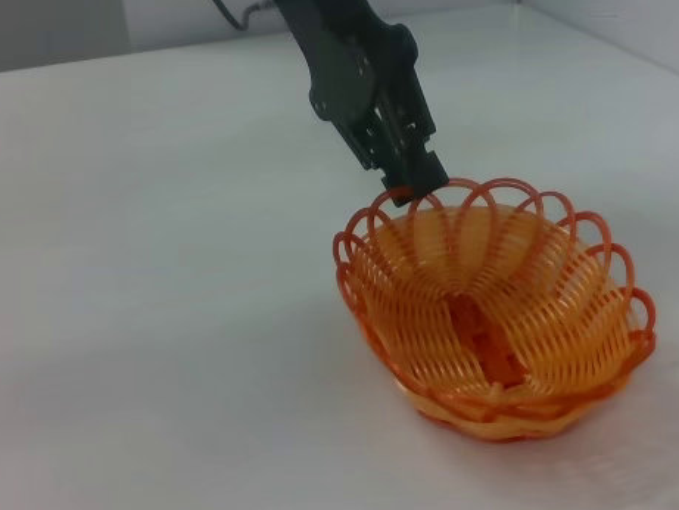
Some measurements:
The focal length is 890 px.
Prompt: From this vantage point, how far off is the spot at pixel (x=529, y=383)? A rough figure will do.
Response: about 36cm

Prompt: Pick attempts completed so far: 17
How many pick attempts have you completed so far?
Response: 17 pick attempts

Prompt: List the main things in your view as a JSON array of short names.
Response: ["orange woven basket", "black robotic arm or gripper", "pale surface"]

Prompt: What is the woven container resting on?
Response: A pale, whitish surface

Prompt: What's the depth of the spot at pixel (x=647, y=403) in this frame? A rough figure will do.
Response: about 36cm

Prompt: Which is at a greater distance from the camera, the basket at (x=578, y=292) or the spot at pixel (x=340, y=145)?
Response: the spot at pixel (x=340, y=145)

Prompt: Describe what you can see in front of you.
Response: An orange woven basket with a looped rim sits on a plain, pale surface. A black robotic arm or gripper reaches in from the top, with its tip at the basket's rim. A dark reddish-orange patch or object shows at the bottom of the basket.

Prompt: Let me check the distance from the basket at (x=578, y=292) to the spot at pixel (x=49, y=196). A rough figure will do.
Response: about 35cm

